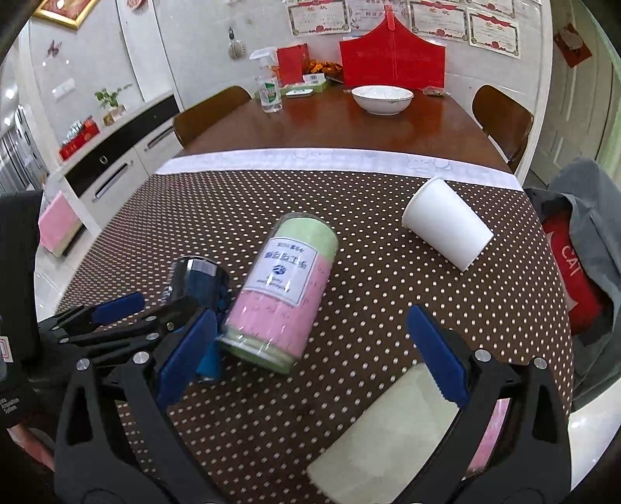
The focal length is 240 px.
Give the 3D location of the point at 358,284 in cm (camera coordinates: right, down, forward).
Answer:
(4.6, 4.6, 23.6)

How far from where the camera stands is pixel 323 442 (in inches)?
5.46

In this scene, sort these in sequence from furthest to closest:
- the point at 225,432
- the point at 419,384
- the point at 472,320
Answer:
the point at 472,320 → the point at 225,432 → the point at 419,384

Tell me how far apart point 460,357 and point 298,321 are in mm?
118

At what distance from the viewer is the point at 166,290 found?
0.186 meters

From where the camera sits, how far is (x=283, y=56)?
0.800 m

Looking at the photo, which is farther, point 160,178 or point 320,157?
point 160,178

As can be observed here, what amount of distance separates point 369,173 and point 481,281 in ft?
0.753

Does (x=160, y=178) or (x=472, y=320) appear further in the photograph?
(x=160, y=178)

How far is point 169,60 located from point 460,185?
165.7 centimetres

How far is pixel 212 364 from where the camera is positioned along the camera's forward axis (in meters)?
0.161

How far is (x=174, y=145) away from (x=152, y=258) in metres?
1.313

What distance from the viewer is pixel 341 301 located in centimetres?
22.6

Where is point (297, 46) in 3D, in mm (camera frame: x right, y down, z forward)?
(-60, -822, 775)

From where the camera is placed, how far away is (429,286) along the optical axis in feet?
0.715

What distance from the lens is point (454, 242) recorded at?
205mm

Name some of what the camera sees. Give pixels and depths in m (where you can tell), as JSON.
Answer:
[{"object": "white bowl", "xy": [382, 99]}, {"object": "white paper cup", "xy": [446, 228], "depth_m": 0.208}, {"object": "red bag", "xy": [581, 292]}]

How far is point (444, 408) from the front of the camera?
95 millimetres
